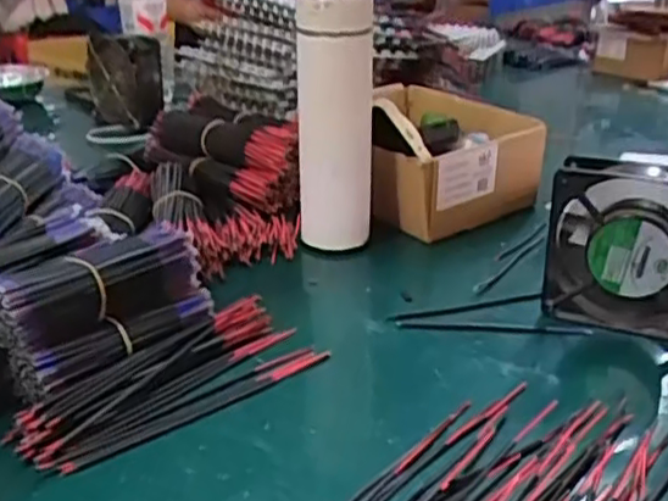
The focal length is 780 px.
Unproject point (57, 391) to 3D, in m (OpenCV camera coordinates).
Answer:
(-0.163, 0.083, 0.466)

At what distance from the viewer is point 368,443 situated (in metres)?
0.459

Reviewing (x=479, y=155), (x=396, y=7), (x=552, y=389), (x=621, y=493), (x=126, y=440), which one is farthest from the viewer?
(x=396, y=7)

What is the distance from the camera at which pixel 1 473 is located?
1.436 feet

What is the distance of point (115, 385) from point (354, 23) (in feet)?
1.079

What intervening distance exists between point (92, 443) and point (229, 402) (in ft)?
0.289

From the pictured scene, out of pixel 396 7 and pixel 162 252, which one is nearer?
pixel 162 252

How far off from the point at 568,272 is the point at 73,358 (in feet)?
1.217

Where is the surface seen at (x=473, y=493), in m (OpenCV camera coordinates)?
(0.073, 0.127, 0.410)

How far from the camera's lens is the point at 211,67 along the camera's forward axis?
1.032 metres

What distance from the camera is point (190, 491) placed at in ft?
1.389

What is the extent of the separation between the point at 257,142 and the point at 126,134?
1.088 feet

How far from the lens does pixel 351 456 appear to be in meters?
0.448

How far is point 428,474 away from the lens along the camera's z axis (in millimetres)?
424

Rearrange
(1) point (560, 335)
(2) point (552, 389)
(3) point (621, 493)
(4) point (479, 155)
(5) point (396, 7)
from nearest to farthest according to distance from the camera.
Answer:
(3) point (621, 493)
(2) point (552, 389)
(1) point (560, 335)
(4) point (479, 155)
(5) point (396, 7)

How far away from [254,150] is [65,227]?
0.231 metres

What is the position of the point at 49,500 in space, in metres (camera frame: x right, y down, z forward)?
(-0.150, 0.131, 0.415)

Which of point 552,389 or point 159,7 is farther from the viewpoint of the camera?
point 159,7

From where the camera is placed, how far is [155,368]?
51.6cm

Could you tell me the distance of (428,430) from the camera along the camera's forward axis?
47.1cm

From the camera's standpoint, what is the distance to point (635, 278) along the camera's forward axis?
0.553 metres

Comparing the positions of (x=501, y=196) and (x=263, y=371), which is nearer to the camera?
(x=263, y=371)

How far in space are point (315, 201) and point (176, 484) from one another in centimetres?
33.1
